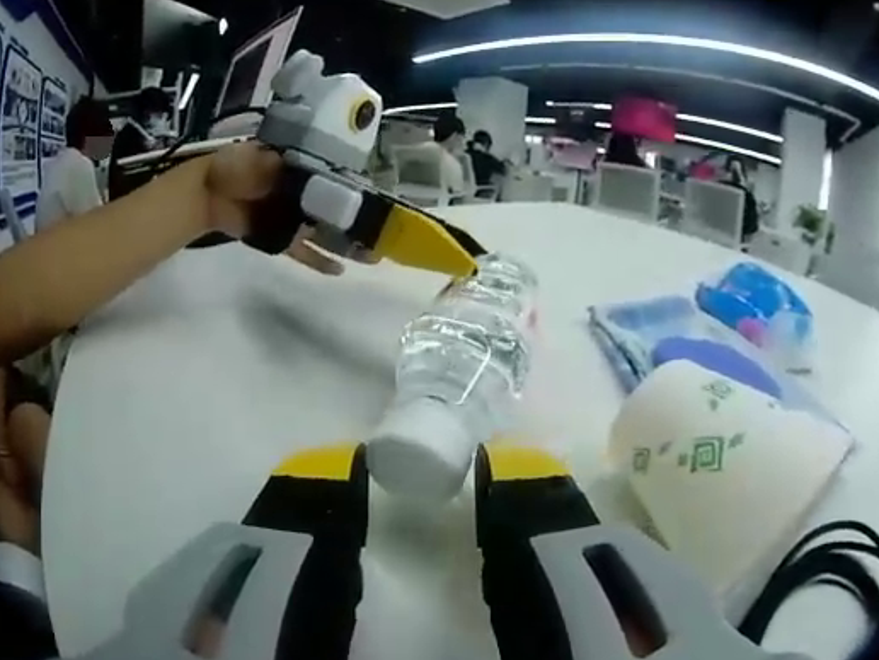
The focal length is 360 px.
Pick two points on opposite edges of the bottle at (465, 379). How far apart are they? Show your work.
Actual size ≈ 5.0 cm
Endpoints: (399, 357), (519, 397)
Size in the image = √((519 − 399)² + (397 − 357)²) = 126 px
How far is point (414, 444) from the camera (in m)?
0.097
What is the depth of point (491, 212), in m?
0.775
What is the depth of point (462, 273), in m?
0.167
